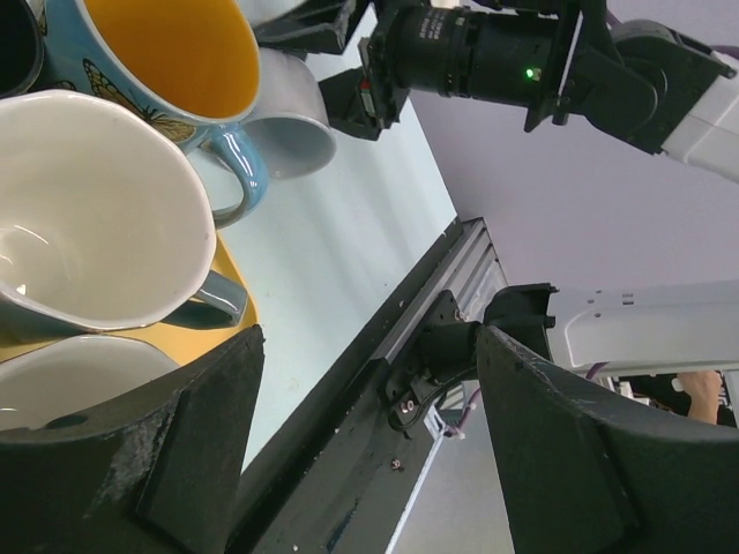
Would panning the wrist camera slightly left bring the black mug at pixel (21, 45) nearer the image centre? Return JSON.
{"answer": "yes"}

Would moving the gripper leftward in the image take it from the black mug at pixel (21, 45) toward the handle at pixel (229, 143)? Return JSON.
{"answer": "no"}

